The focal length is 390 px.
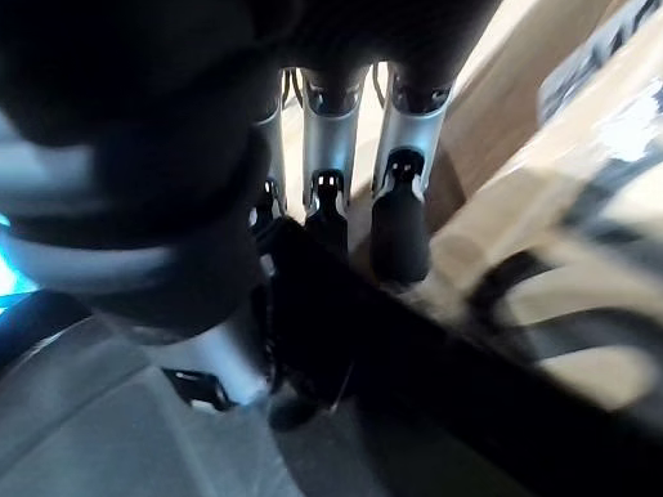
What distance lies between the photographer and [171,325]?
0.08m

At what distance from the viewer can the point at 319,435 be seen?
0.11 metres

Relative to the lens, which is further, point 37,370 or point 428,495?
point 37,370

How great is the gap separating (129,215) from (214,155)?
16 millimetres

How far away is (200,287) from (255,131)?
3.1 cm

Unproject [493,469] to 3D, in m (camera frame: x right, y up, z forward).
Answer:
(0.040, -0.055, 0.100)

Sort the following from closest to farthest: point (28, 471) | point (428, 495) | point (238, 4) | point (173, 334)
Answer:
point (238, 4)
point (173, 334)
point (428, 495)
point (28, 471)

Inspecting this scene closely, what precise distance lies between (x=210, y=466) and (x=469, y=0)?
0.13m

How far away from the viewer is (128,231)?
0.06m

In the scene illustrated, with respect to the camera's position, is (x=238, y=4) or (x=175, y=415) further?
(x=175, y=415)

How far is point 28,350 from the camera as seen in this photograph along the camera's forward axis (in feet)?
0.49

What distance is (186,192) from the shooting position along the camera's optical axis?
0.195 ft

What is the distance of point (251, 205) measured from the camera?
72mm

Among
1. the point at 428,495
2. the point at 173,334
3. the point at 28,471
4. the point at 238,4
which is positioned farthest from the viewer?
the point at 28,471

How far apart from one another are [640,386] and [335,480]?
8.9 centimetres

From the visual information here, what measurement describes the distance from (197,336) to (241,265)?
0.02 m

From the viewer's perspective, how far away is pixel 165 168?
0.05 meters

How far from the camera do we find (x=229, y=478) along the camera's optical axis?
0.12 m

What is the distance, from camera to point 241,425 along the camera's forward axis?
0.398 ft

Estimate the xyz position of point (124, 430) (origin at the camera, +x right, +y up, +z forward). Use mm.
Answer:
(-75, -65, 133)

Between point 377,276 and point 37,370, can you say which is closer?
point 377,276

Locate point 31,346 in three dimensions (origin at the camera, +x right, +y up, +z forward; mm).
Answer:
(-124, -41, 150)

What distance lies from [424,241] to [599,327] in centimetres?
6.1
